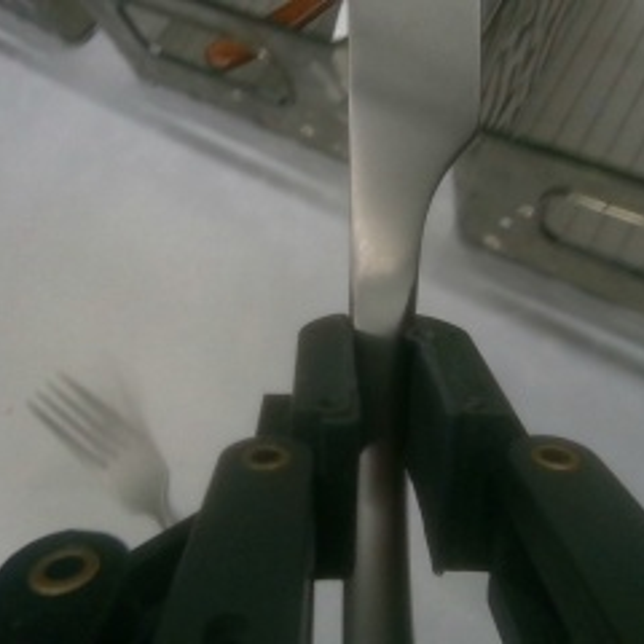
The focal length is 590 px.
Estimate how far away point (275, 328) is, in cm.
23.7
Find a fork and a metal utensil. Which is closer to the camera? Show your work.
Fork: pixel (103, 436), depth ≈ 23.8 cm
Metal utensil: pixel (417, 36), depth ≈ 8.4 cm
Comparison: 8.4 < 23.8
Closer to the camera: metal utensil
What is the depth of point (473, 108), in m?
0.083
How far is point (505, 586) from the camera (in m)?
0.068
